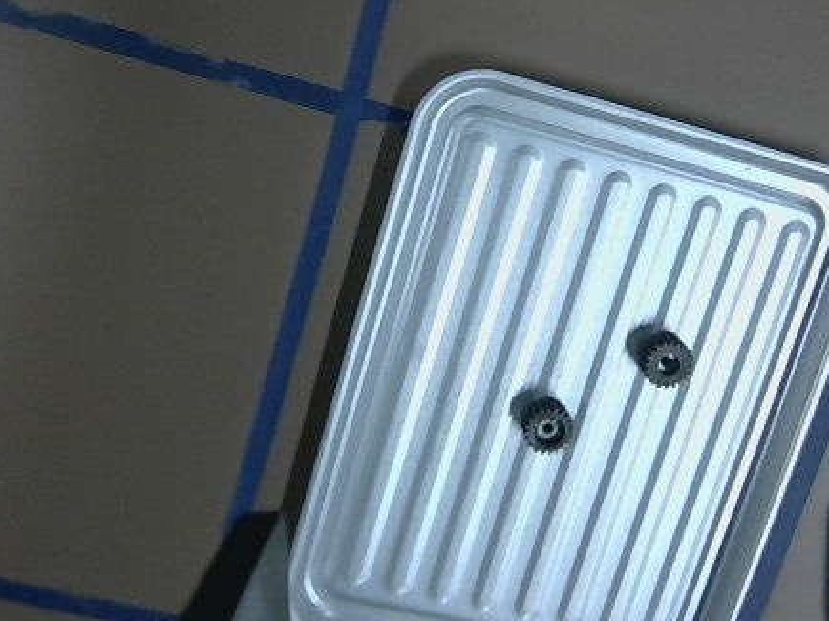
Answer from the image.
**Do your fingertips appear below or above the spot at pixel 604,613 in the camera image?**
Above.

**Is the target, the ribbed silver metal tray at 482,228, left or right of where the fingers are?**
Left.

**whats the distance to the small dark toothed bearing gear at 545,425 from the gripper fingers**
22.4 centimetres.

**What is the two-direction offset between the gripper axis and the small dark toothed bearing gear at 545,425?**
1.3 centimetres right; 5.9 centimetres down.

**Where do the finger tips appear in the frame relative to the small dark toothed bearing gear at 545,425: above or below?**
Below.

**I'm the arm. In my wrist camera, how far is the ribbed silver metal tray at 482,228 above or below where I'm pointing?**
2.6 centimetres up.

